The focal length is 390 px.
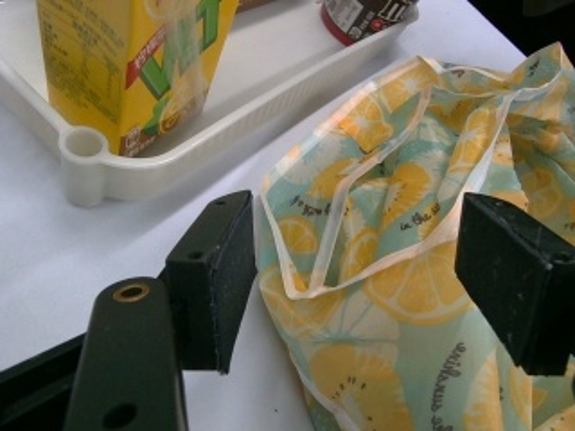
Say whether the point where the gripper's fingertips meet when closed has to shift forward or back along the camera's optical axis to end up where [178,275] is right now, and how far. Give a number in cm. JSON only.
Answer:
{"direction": "back", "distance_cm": 3.8}

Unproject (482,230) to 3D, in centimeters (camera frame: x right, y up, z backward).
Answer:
(4.5, -0.4, -8.6)

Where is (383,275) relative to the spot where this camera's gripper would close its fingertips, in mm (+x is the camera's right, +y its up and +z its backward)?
(16, -19, -26)

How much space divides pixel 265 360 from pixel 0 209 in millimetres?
127

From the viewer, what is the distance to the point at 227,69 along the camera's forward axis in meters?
0.253

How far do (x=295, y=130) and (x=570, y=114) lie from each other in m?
0.184

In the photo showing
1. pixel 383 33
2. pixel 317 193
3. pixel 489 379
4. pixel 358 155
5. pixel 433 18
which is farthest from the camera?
pixel 433 18

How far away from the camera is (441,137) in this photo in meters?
0.211

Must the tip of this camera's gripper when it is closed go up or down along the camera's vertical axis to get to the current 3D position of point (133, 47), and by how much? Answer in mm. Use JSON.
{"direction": "up", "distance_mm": 59}

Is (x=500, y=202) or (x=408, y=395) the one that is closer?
(x=500, y=202)

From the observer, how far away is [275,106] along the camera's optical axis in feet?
0.734

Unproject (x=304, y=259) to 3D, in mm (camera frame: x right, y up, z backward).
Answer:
(8, -20, -182)

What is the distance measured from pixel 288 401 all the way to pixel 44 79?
0.630 ft

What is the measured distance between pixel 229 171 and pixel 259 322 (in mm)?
84

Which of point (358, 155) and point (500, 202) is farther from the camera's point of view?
point (358, 155)

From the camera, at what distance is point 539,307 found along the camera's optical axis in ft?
0.220

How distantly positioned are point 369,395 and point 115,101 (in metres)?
0.142

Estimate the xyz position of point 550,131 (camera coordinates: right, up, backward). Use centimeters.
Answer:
(17.4, 5.5, -24.3)

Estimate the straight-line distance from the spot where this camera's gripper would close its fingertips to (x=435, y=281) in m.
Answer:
0.039

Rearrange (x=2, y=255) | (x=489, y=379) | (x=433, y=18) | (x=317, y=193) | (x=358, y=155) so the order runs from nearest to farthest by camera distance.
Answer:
1. (x=489, y=379)
2. (x=2, y=255)
3. (x=317, y=193)
4. (x=358, y=155)
5. (x=433, y=18)

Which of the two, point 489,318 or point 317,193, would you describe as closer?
point 489,318

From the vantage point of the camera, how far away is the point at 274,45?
28.2 centimetres

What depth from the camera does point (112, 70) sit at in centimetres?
14.5

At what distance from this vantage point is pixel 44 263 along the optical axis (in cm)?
16.4

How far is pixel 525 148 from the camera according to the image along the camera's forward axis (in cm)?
25.4

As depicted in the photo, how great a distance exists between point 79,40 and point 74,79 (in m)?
0.021

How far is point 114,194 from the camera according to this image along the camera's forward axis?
0.175 meters
